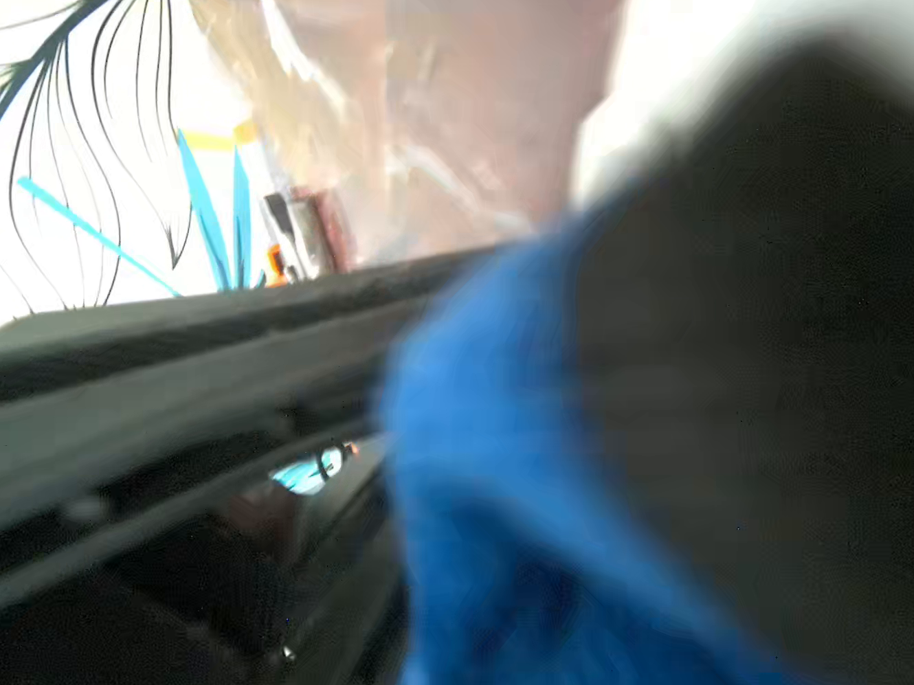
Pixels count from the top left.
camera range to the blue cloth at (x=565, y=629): 6 centimetres
